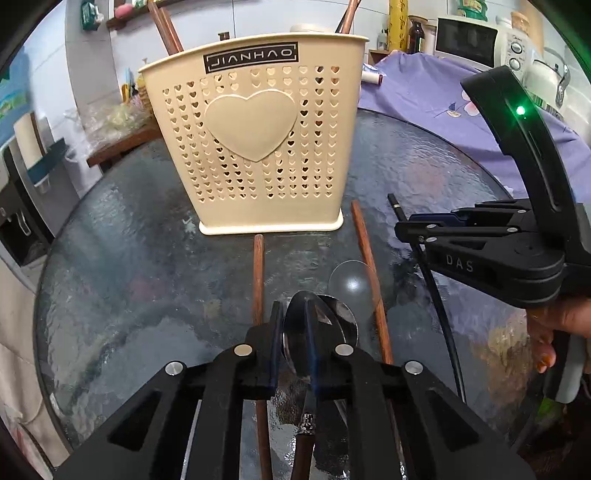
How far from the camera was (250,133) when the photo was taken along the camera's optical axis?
129 millimetres

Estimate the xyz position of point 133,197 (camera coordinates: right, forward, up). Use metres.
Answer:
(-0.233, 0.262, 0.074)

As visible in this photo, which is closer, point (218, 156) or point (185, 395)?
point (185, 395)

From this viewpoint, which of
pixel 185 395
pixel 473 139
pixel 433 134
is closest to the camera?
pixel 185 395

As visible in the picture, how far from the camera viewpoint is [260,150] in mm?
139

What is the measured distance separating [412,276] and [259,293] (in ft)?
0.40

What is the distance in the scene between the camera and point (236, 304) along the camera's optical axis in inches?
6.21

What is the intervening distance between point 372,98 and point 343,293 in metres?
0.70

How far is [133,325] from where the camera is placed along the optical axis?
143mm

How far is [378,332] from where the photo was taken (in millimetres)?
140

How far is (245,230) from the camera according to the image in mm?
197

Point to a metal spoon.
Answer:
[332,318]

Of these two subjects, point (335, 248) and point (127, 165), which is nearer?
point (335, 248)

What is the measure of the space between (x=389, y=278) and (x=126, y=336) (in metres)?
0.22

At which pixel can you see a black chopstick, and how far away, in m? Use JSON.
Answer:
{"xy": [436, 295], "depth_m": 0.152}

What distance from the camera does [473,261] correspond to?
0.08m

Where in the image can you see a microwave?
(465,41)

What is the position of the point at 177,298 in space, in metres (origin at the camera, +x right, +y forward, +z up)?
(-0.094, 0.161, -0.040)

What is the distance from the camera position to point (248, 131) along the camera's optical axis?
0.418ft

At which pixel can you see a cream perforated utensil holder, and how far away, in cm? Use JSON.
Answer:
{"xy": [259, 148], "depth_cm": 13.7}

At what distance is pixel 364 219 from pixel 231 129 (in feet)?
0.47
